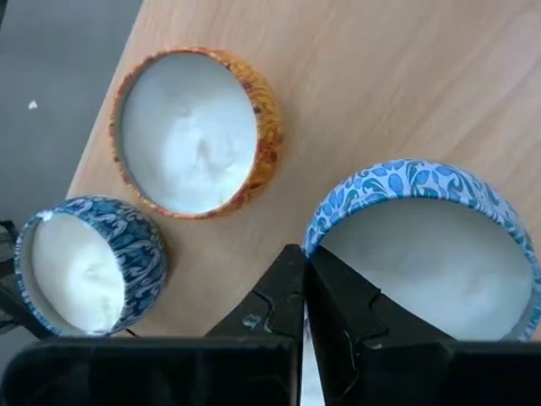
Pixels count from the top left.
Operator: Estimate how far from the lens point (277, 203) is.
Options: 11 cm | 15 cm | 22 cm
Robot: 15 cm
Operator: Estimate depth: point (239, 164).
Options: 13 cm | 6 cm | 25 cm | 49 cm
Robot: 13 cm
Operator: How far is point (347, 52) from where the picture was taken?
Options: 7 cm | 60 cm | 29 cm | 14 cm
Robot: 14 cm
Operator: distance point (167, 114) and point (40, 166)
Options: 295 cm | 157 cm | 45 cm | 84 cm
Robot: 157 cm
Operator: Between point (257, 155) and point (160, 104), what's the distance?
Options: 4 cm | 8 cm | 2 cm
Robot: 4 cm
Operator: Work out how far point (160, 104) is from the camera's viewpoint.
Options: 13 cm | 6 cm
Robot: 13 cm
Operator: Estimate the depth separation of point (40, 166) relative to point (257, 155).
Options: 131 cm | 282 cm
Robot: 131 cm
